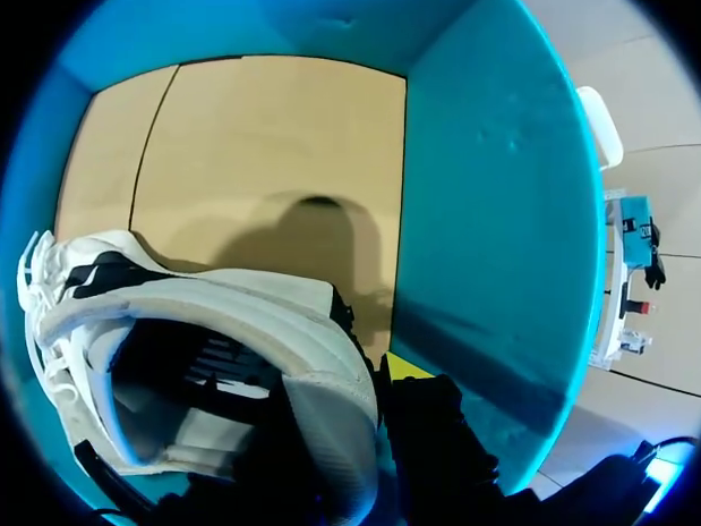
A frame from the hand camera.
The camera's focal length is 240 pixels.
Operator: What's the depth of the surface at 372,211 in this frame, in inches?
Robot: The surface at 372,211 sits 6.4in from the camera.
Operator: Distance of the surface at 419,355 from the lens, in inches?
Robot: The camera sees the surface at 419,355 at a depth of 5.2in.
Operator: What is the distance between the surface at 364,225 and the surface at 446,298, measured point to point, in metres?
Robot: In the real scene, the surface at 364,225 and the surface at 446,298 are separated by 0.077m, point to point.
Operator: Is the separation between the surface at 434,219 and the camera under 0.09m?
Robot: Nope
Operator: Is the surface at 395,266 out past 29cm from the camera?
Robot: Nope
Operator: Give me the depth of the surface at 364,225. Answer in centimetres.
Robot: The camera is separated from the surface at 364,225 by 16.1cm.
